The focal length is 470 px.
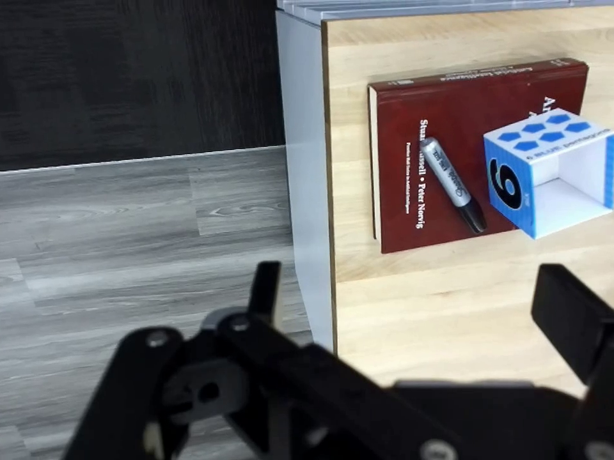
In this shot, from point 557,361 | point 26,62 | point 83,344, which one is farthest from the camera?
point 83,344

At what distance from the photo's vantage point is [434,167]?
1.675 ft

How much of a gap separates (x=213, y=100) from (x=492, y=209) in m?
0.964

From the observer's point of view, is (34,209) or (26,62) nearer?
(26,62)

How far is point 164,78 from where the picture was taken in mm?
1279

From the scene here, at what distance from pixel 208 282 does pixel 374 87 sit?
48.63 inches

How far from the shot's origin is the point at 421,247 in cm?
62.0

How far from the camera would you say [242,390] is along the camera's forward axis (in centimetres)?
11.8

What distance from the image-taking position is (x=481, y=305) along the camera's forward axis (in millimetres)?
687

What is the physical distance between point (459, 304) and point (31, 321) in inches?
56.80

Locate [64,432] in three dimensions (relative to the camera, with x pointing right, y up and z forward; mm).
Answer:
(-920, -772, 1812)

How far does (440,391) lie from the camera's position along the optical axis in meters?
0.094

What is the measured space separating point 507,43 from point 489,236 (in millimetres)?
247

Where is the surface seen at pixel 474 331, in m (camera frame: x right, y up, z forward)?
(0.257, -0.155, 0.708)

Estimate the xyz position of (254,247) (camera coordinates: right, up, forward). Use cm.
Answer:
(-17.4, -5.9, 157.8)

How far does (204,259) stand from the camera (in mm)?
1566

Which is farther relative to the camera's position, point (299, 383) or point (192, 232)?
point (192, 232)

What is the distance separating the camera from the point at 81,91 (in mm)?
1263

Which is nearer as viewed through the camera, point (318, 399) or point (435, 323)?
point (318, 399)

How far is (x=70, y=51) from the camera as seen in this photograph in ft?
3.991

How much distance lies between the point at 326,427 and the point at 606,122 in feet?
2.113

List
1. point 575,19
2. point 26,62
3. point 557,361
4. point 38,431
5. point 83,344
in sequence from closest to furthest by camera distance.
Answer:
point 575,19, point 557,361, point 26,62, point 83,344, point 38,431

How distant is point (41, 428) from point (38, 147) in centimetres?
110.9
